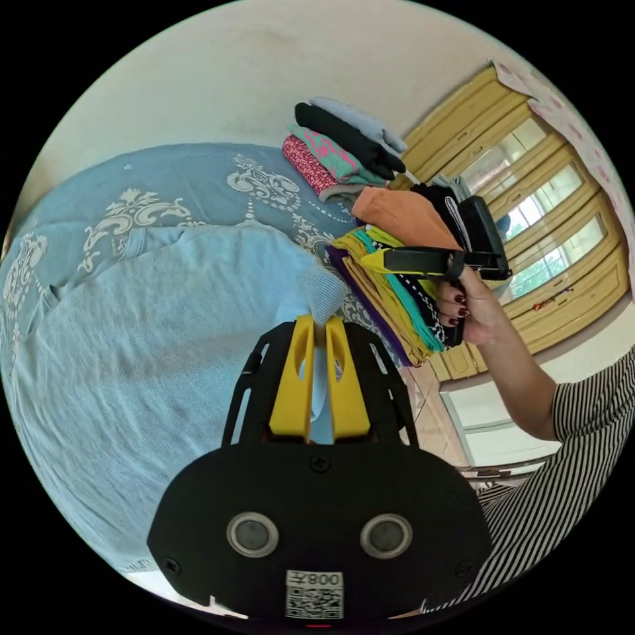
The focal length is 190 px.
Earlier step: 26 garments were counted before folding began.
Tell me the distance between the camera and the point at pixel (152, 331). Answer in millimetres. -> ~218 mm
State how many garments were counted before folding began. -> 26 garments
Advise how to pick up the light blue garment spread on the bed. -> Pinch an edge and lift gently.
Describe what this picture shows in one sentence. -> A person uses hand-held grippers with yellow jaws to handle clothes on a bed, with stacks of folded garments and a wooden cabinet nearby.
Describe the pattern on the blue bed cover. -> It has ornate white scrolls and swirls on a blue background.
